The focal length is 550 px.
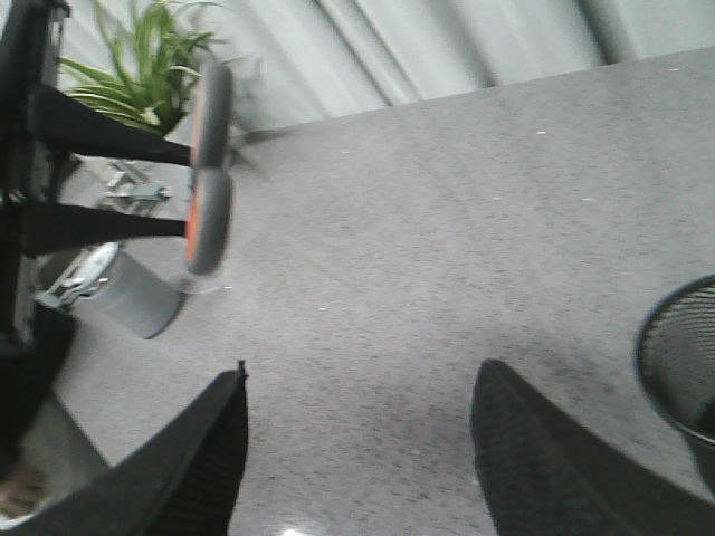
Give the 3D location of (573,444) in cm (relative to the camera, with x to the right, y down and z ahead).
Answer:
(3.0, 2.7, 7.9)

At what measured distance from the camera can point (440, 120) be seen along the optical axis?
0.739 m

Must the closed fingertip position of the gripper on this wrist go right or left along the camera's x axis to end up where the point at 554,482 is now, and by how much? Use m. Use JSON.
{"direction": "right", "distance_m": 0.025}

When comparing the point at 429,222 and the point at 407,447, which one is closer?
the point at 407,447

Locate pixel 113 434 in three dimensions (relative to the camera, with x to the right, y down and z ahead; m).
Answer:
(-0.311, 0.224, 0.692)

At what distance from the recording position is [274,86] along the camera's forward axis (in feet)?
3.285

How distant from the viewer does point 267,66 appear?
37.88 inches

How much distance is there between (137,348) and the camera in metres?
0.820

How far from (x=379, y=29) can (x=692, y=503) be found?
0.754 m

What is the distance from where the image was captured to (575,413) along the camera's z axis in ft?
1.171

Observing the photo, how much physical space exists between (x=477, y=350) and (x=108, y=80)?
2.744ft

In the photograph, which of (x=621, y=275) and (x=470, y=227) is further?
(x=470, y=227)

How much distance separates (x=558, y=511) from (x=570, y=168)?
494 mm

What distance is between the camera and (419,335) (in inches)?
19.19

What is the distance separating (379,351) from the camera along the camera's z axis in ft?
1.654

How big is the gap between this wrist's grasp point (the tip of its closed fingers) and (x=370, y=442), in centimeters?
34.4

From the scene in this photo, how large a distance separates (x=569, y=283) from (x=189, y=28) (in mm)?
855

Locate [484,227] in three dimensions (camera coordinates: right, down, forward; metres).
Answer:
(0.120, -0.029, 0.536)

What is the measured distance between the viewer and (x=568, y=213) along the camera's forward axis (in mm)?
483

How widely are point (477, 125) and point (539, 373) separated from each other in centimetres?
37.0

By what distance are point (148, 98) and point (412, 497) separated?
2.802ft

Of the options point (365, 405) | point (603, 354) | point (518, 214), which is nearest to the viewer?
point (603, 354)

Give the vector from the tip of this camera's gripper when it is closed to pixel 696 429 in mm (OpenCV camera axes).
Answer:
(135, 38, 107)

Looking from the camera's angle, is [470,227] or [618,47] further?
[618,47]

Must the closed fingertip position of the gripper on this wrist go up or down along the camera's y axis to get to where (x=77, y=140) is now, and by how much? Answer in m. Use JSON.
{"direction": "up", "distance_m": 0.085}

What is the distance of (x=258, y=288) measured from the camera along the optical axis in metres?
0.723

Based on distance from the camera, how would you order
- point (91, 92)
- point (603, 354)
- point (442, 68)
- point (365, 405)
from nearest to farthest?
point (603, 354)
point (365, 405)
point (442, 68)
point (91, 92)
